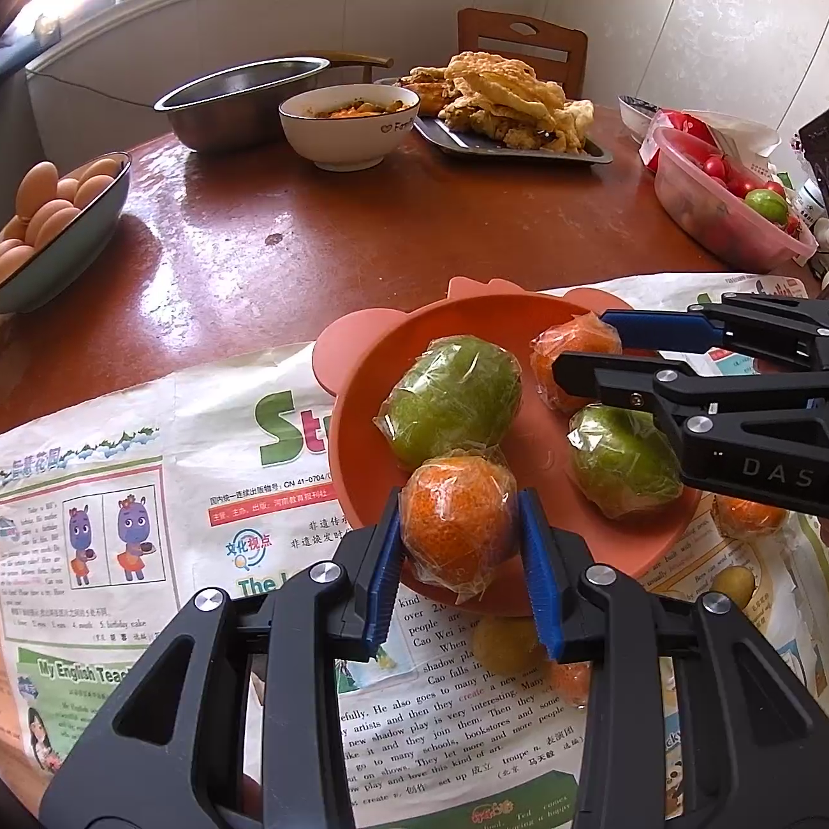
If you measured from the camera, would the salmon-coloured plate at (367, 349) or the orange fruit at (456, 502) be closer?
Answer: The orange fruit.
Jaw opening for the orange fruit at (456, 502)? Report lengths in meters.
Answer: Approximately 0.031 m.
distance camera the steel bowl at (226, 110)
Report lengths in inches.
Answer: Approximately 8.7 in.
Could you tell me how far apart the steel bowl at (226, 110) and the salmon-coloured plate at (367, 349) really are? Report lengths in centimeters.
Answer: Approximately 29.7 cm.
